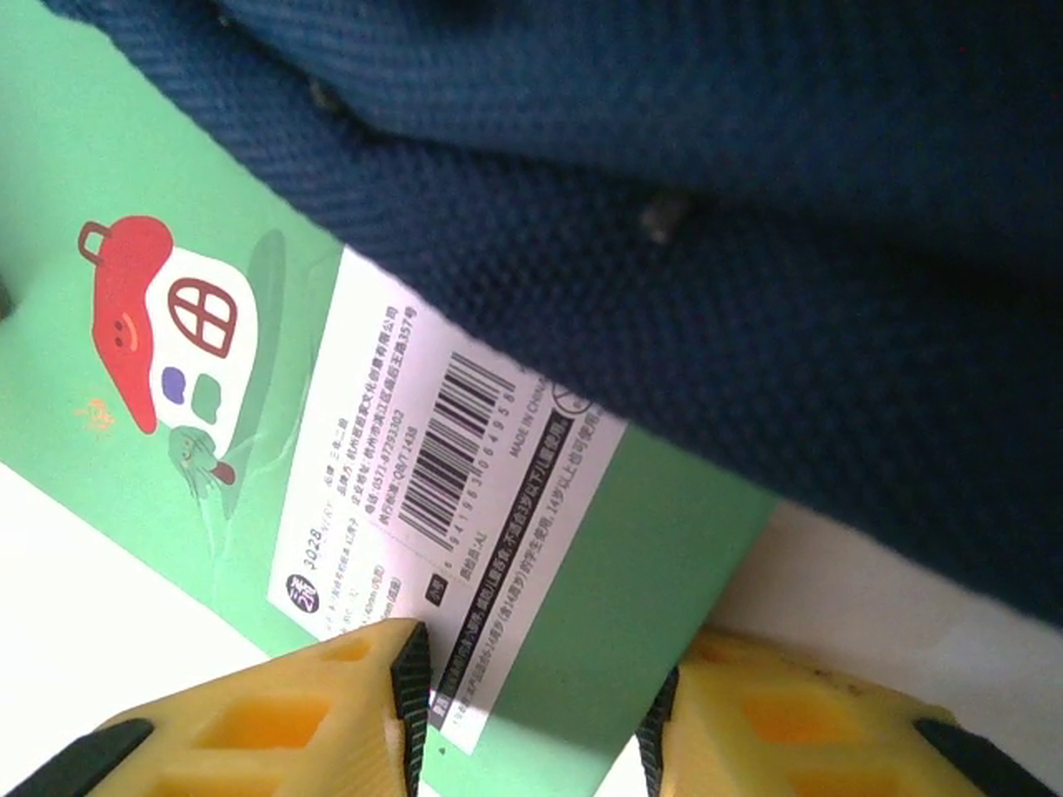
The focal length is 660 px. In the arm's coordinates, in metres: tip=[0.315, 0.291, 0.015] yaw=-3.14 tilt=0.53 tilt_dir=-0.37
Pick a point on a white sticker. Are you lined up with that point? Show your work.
White sticker: at (449, 469)
Where the gripper would land: (536, 652)
Gap right in the picture ≈ -0.008 m
Gap up in the picture ≈ 0.029 m
Picture right, in the arm's axes = (cos(yaw), sin(yaw)) = (cos(-3.14), sin(-3.14)) = (-1.000, -0.002)
Picture up, in the arm's axes = (-sin(yaw), cos(yaw)) = (0.002, -1.000)
Move = gap right * picture right + gap up * picture up = -0.008 * (-1.000, -0.002) + 0.029 * (0.002, -1.000) = (0.008, -0.029) m
New position = tip + move = (0.315, 0.291) + (0.008, -0.029) = (0.323, 0.262) m
Distance to move = sqrt(0.008^2 + (-0.029)^2) = 0.030 m
Lined up (within 0.02 m)? 0.030 >= 0.02, so no
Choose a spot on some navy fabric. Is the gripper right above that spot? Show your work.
Navy fabric: at (839, 331)
Where the gripper would land: (536, 652)
Gap right in the picture ≈ 0.034 m
Gap up in the picture ≈ 0.051 m
Picture right, in the arm's axes = (cos(yaw), sin(yaw)) = (cos(-3.14), sin(-3.14)) = (-1.000, -0.002)
Picture up, in the arm's axes = (-sin(yaw), cos(yaw)) = (0.002, -1.000)
Move = gap right * picture right + gap up * picture up = 0.034 * (-1.000, -0.002) + 0.051 * (0.002, -1.000) = (-0.034, -0.051) m
New position = tip + move = (0.315, 0.291) + (-0.034, -0.051) = (0.281, 0.240) m
Distance to move = sqrt((-0.034)^2 + (-0.051)^2) = 0.061 m
Lined up (within 0.02 m)? 0.061 >= 0.02, so no
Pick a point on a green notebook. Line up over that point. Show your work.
Green notebook: at (226, 389)
Where the gripper would land: (536, 652)
Gap right in the picture ≈ -0.047 m
Gap up in the picture ≈ 0.036 m
Picture right, in the arm's axes = (cos(yaw), sin(yaw)) = (cos(-3.14), sin(-3.14)) = (-1.000, -0.002)
Picture up, in the arm's axes = (-sin(yaw), cos(yaw)) = (0.002, -1.000)
Move = gap right * picture right + gap up * picture up = -0.047 * (-1.000, -0.002) + 0.036 * (0.002, -1.000) = (0.047, -0.036) m
New position = tip + move = (0.315, 0.291) + (0.047, -0.036) = (0.362, 0.255) m
Distance to move = sqrt(0.047^2 + (-0.036)^2) = 0.059 m
Already lined up (within 0.02 m)? 0.059 >= 0.02, so no
